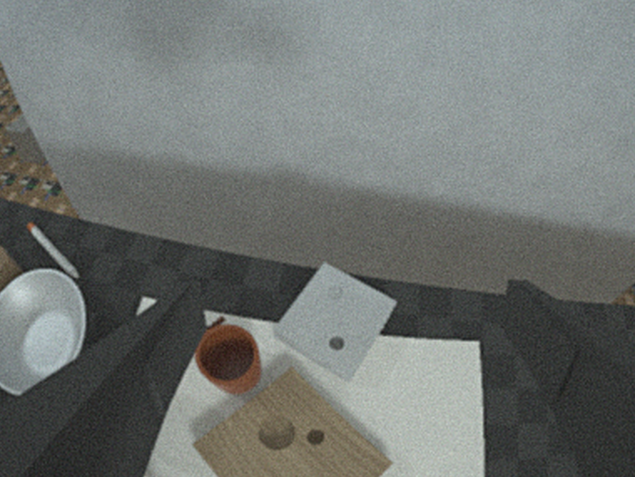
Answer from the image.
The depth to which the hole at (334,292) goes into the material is 0.4cm.
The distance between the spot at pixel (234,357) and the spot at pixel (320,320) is 9.0cm.
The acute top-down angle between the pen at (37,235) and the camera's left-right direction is 30 degrees.
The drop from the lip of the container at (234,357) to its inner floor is 4.6cm.
